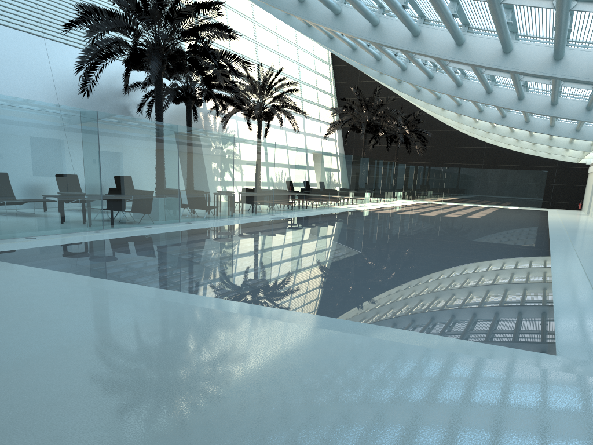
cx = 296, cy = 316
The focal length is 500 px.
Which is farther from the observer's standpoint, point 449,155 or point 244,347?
point 449,155

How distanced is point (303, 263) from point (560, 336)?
15.3 ft

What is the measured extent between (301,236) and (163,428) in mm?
10604

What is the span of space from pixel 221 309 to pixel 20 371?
233 cm

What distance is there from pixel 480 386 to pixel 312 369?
50.0 inches

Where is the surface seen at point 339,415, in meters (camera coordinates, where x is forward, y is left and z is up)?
(3.20, -0.27, -0.63)

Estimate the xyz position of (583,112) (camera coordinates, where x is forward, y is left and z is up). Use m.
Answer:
(14.79, -8.40, 5.98)

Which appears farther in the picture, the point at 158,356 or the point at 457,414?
the point at 158,356

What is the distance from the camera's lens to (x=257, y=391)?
11.5 feet

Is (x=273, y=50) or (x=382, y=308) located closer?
(x=382, y=308)

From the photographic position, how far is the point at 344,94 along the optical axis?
138 feet

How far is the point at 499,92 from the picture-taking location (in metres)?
15.6

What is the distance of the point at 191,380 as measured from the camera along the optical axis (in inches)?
143

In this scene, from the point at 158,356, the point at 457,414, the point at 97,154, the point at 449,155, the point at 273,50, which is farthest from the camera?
the point at 449,155

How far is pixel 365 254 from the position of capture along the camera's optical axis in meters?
10.4

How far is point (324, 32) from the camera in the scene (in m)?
16.7

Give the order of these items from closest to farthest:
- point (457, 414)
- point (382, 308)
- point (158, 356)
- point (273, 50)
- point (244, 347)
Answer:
1. point (457, 414)
2. point (158, 356)
3. point (244, 347)
4. point (382, 308)
5. point (273, 50)

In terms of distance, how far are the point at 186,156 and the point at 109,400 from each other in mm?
12335

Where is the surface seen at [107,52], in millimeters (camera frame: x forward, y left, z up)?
(14154, 5301, 7399)

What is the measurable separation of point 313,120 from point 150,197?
27.6 meters

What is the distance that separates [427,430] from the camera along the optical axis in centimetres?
306

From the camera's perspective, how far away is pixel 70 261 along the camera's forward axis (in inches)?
322

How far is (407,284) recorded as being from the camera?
7.63m
